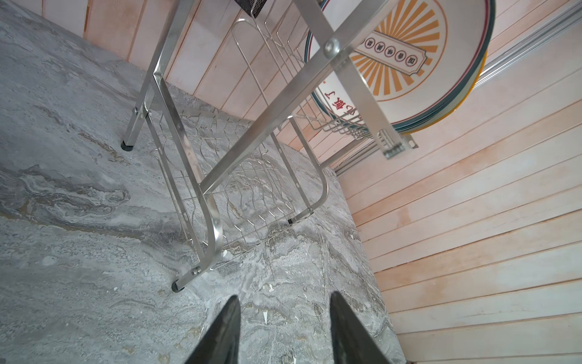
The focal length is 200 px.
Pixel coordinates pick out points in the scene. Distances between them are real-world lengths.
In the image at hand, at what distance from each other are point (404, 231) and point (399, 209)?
7.8 cm

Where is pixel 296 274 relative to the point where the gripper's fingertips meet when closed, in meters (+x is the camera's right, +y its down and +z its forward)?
(0.024, 0.139, 0.373)

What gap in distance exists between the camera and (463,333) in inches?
24.02

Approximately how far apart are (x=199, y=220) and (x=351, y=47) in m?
0.34

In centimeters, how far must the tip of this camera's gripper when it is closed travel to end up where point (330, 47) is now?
13.3

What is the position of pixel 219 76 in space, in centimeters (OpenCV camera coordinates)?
(-15.9, -24.7, 48.9)

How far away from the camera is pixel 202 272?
23.6 centimetres

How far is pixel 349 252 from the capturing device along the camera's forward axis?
2.258 ft

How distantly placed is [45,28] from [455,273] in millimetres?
1101

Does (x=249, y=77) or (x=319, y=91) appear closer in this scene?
(x=319, y=91)

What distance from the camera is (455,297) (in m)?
0.64

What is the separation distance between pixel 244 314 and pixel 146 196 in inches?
9.41

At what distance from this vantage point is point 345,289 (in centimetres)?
57.5

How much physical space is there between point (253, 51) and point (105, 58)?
0.930 feet

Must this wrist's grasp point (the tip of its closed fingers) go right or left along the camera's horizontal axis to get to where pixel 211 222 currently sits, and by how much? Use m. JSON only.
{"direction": "left", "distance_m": 0.077}

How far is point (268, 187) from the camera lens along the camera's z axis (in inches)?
21.28

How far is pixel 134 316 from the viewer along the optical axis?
247 mm

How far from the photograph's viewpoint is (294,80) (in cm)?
13.9

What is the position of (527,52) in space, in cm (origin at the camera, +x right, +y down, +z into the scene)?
(71.5, -36.9, 60.3)

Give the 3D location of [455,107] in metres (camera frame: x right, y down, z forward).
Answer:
(0.185, -0.080, 0.222)

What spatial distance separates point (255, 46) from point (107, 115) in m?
0.32

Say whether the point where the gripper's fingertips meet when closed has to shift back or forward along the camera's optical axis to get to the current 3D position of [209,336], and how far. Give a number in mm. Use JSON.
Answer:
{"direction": "back", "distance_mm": 26}

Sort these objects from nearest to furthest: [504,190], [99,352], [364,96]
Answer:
[364,96] < [99,352] < [504,190]

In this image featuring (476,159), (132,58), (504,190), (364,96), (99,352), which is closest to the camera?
(364,96)

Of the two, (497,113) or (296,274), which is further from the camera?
(497,113)

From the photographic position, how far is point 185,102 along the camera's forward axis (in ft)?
1.54

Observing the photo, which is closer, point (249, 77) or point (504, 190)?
point (249, 77)
